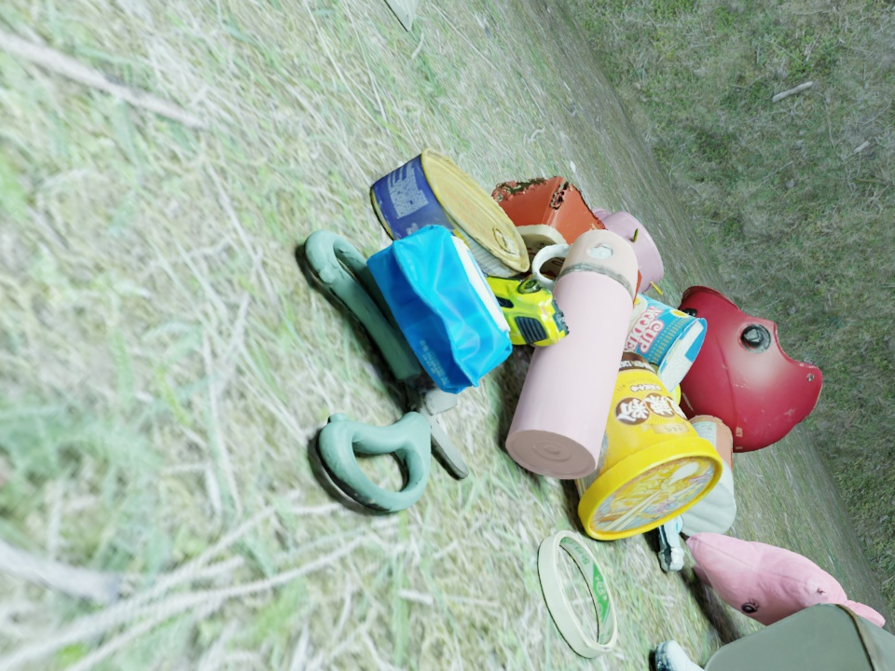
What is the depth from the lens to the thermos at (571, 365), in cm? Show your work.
Edge pixels: (616, 233), (543, 475)
Real span parallel to the image plane ≈ 19.1 cm
Span in pixels = √((616 − 543)² + (475 − 233)²) = 253 px
Focal length ≈ 860 px
Distance = focal length × real span / span in pixels = 860 × 19.1 / 253 = 64.9 cm
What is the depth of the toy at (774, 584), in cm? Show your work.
Edge pixels: (691, 554), (885, 619)
Real span parallel to the image plane ≈ 19.7 cm
Span in pixels = √((885 − 691)² + (619 − 554)²) = 205 px
Distance = focal length × real span / span in pixels = 860 × 19.7 / 205 = 82.6 cm
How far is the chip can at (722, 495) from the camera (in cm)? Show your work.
Edge pixels: (709, 415), (709, 532)
Real span parallel to the image plane ≈ 13.8 cm
Span in pixels = 532 − 415 = 117 px
Distance = focal length × real span / span in pixels = 860 × 13.8 / 117 = 101.4 cm
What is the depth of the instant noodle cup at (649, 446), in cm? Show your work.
Edge pixels: (620, 362), (715, 486)
Real span parallel to the image plane ≈ 12.5 cm
Span in pixels = √((715 − 620)² + (486 − 362)²) = 156 px
Distance = focal length × real span / span in pixels = 860 × 12.5 / 156 = 68.9 cm
